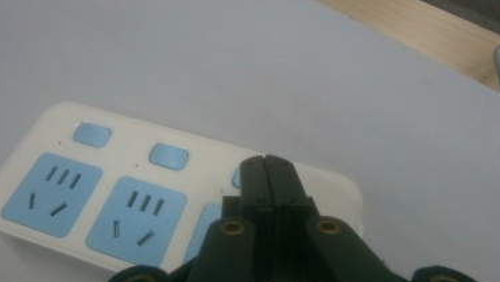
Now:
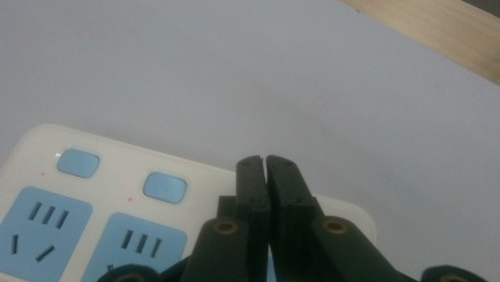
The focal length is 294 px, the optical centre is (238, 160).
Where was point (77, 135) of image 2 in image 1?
[92, 111]
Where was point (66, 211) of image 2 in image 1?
[79, 174]
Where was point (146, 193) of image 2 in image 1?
[151, 161]
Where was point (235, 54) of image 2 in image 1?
[237, 53]
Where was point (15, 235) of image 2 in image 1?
[32, 193]
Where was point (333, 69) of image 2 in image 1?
[328, 67]
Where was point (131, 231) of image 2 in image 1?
[136, 192]
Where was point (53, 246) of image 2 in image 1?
[65, 203]
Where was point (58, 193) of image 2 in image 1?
[73, 159]
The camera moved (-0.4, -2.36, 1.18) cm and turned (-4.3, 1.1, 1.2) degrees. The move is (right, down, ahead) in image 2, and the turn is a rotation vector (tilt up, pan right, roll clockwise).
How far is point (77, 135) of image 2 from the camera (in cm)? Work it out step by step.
Match in image 1: (92, 111)
Lens distortion: small
Corrected for the turn = (92, 111) rotated by (4.3, -1.1, -1.2) degrees = (81, 91)
Disparity in y = 91 - 135 = -44 px
Pixels from centre = 91 - 160 = -69 px
Depth = (focal length * move down - pixels from centre * move ahead) / disparity = (294 * (-2.36) - (-69) * 1.18) / (-44) = (-693.84 - (-81.42)) / (-44) = -612.42 / (-44) = 13.9 cm
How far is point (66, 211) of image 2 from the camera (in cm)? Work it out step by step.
Match in image 1: (79, 174)
Lens distortion: small
Corrected for the turn = (79, 174) rotated by (4.3, -1.1, -1.2) degrees = (72, 155)
Disparity in y = 155 - 211 = -56 px
Pixels from centre = 155 - 160 = -5 px
Depth = (focal length * move down - pixels from centre * move ahead) / disparity = (294 * (-2.36) - (-5) * 1.18) / (-56) = (-693.84 - (-5.9)) / (-56) = -687.94 / (-56) = 12.3 cm
